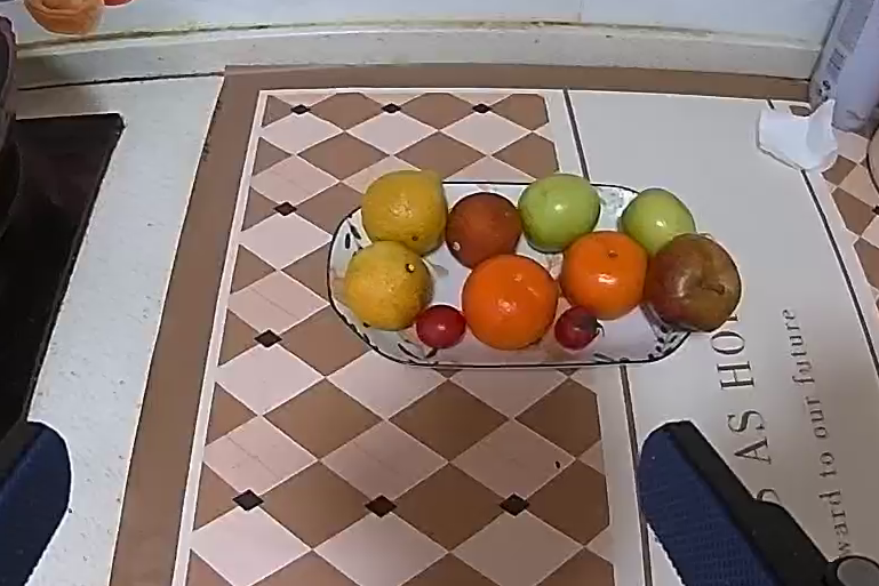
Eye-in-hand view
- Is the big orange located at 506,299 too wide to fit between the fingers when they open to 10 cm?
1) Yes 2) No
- 2
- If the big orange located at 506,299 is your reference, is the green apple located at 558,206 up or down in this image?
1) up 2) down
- 1
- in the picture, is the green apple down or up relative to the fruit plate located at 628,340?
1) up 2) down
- 1
